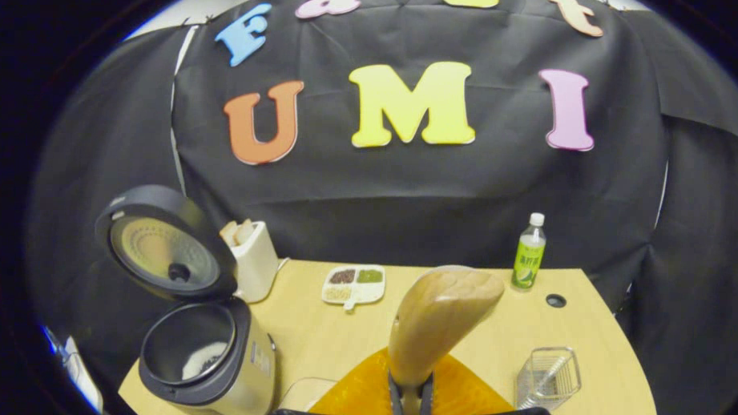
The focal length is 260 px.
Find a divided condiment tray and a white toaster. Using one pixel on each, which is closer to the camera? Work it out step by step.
Divided condiment tray: at (354, 284), depth ≈ 65.9 cm
White toaster: at (255, 260), depth ≈ 58.8 cm
Compare the depths: 58.8 < 65.9
Answer: white toaster
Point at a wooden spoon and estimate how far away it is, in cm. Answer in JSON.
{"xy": [443, 319], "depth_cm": 7.8}
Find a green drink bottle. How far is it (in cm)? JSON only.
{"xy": [527, 252], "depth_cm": 55.0}
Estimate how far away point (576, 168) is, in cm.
65.1
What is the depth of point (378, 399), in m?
0.09
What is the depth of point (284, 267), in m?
0.78
